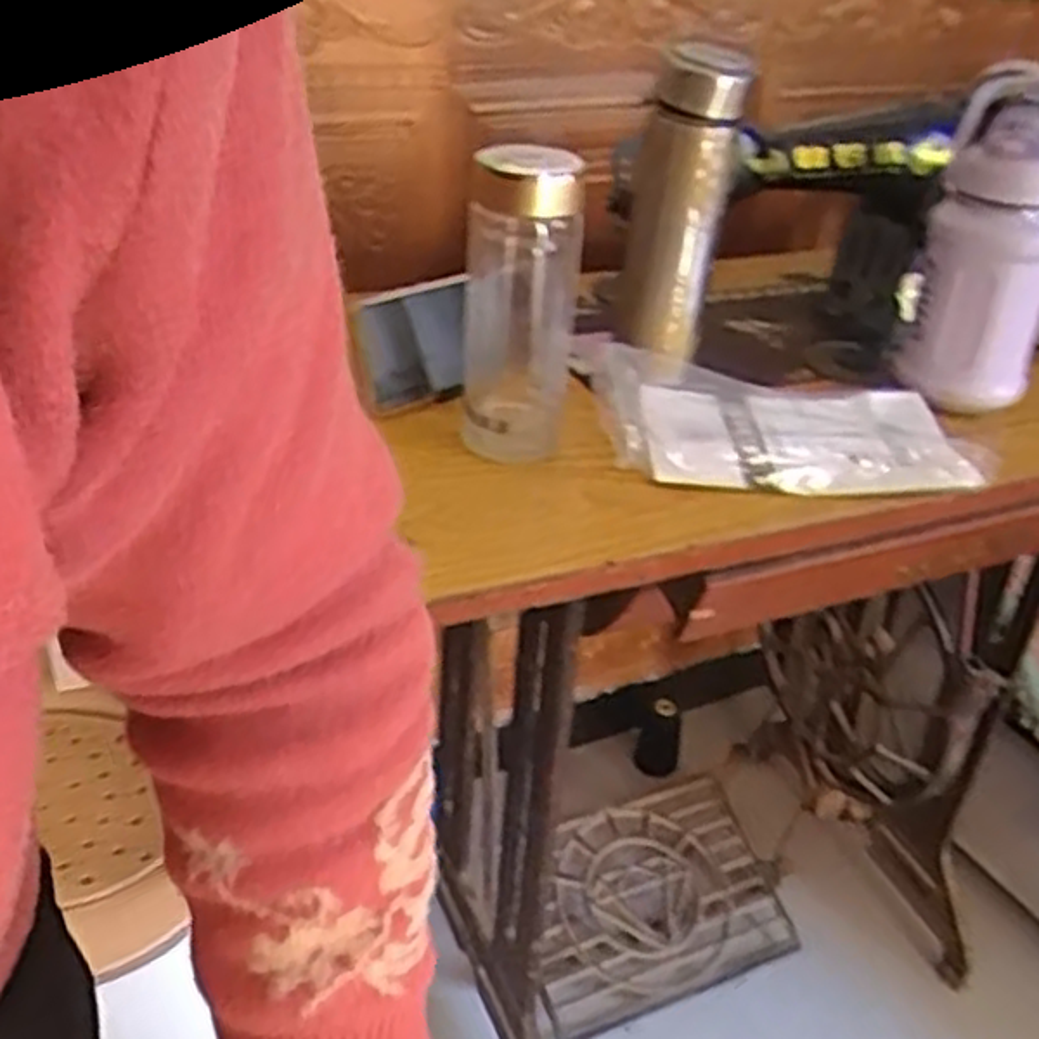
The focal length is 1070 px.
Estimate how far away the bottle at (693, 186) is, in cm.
78.0
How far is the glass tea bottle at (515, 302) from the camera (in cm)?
68.3
